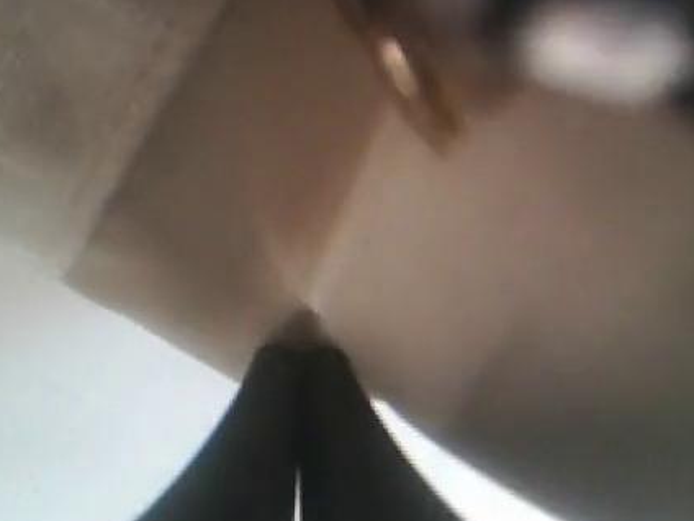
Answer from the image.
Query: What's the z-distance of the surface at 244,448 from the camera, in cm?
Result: 8.9 centimetres
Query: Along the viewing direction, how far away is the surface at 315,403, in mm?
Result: 100 millimetres
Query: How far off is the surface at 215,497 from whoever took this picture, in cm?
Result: 7.9 centimetres
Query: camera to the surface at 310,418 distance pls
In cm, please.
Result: 9.8 centimetres
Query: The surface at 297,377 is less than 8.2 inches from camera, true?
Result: Yes
